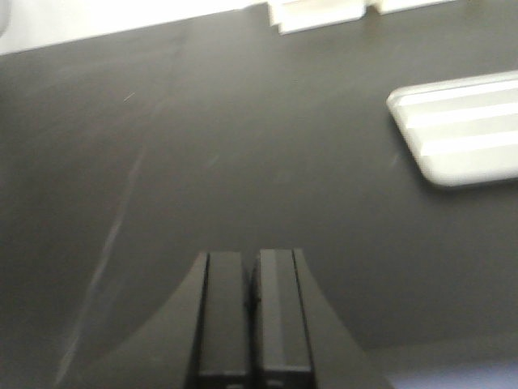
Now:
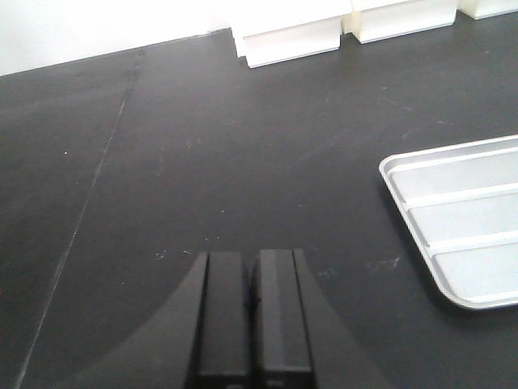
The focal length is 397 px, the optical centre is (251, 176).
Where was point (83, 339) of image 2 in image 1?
[155, 207]
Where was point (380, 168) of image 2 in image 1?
[387, 102]
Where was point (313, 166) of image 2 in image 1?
[332, 102]
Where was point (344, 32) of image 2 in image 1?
[367, 3]
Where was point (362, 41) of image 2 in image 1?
[382, 12]
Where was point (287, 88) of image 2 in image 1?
[314, 49]
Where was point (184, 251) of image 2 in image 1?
[228, 157]
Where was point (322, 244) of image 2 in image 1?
[335, 151]
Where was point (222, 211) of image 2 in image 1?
[258, 132]
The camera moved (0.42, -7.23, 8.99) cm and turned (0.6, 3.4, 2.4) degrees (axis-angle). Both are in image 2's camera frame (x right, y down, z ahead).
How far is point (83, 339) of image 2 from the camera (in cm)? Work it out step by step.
In image 1: (155, 207)
Lens distortion: small
Corrected for the turn = (155, 207) rotated by (-0.6, -3.4, -2.4) degrees = (131, 216)
Disparity in y = 216 − 339 = -123 px
Pixels from centre = 216 − 176 = 40 px
Depth = (focal length × move down − pixels from centre × move ahead) ÷ disparity = (397 × (-7.23) − 40 × 8.99) ÷ (-123) = (-2870.31 − 359.6) ÷ (-123) = -3229.91 ÷ (-123) = 26.3 cm
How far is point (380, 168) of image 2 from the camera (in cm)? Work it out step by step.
In image 1: (387, 102)
Lens distortion: small
Corrected for the turn = (387, 102) rotated by (-0.6, -3.4, -2.4) degrees = (358, 103)
Disparity in y = 103 − 168 = -65 px
Pixels from centre = 103 − 176 = -73 px
Depth = (focal length × move down − pixels from centre × move ahead) ÷ disparity = (397 × (-7.23) − (-73) × 8.99) ÷ (-65) = (-2870.31 − (-656.27)) ÷ (-65) = -2214.04 ÷ (-65) = 34.1 cm
